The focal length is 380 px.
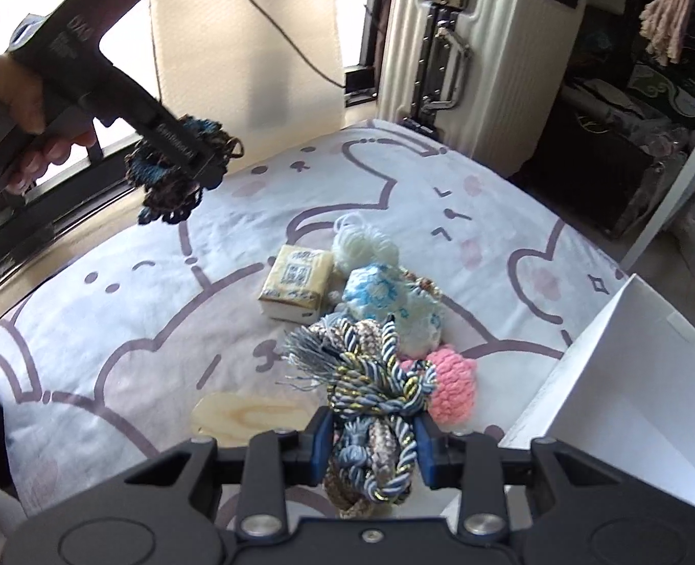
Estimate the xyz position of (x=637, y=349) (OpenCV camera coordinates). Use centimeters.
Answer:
(26.0, 5.4, 26.7)

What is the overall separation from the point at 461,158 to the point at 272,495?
0.55 m

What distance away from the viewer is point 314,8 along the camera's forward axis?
468 mm

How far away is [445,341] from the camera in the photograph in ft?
1.08

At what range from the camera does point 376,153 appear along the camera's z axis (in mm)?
545

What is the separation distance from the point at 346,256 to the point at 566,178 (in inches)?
27.16

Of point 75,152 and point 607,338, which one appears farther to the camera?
point 75,152

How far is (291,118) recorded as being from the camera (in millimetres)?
556

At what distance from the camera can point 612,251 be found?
0.71m

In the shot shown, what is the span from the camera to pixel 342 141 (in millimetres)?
569

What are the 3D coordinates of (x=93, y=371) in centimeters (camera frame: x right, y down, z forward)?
(-23.4, 7.4, 28.6)

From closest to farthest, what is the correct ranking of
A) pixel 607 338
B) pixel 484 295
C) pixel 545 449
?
1. pixel 545 449
2. pixel 607 338
3. pixel 484 295

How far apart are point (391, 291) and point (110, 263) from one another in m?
0.32

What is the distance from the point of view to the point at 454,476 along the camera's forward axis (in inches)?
3.34

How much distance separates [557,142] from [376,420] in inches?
33.99

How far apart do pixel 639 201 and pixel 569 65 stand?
47.9 centimetres

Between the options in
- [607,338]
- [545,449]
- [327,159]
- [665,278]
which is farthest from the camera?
[665,278]

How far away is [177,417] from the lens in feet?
0.88

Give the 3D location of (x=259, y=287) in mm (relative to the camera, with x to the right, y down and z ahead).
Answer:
(-84, 3, 358)

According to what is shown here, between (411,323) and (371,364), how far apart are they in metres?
0.17

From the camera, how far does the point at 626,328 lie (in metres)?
0.27

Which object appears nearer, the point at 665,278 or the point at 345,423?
the point at 345,423
